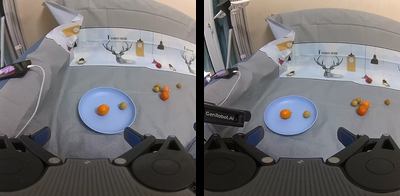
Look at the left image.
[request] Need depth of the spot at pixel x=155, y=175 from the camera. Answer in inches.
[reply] 1.7 in.
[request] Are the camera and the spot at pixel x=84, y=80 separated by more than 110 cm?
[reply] No.
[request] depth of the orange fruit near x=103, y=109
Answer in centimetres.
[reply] 35.3 cm.
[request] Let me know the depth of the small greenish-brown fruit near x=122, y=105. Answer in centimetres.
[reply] 37.7 cm.
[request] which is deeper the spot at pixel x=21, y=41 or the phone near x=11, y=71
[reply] The spot at pixel x=21, y=41.
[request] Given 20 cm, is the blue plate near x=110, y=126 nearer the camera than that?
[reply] No.
